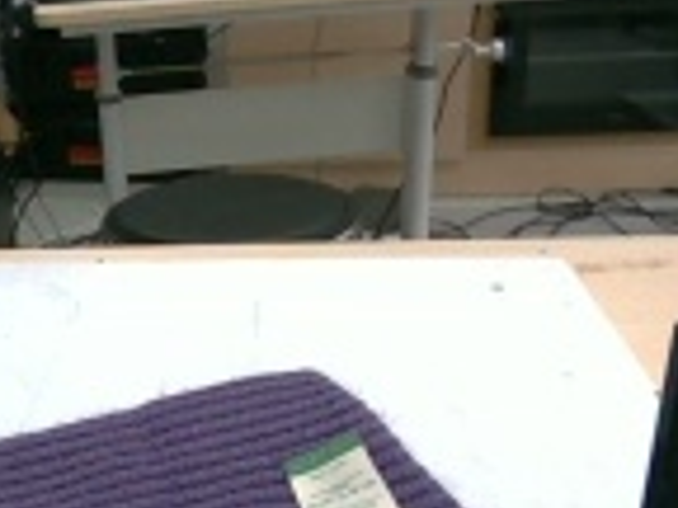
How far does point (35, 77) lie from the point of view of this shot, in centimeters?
278.2 centimeters
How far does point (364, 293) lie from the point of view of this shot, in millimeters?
413 millimeters
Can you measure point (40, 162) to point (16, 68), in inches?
11.4 inches
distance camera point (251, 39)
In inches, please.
97.0 inches
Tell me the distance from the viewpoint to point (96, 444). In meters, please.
0.257 meters
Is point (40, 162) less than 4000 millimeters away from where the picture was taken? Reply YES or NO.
YES
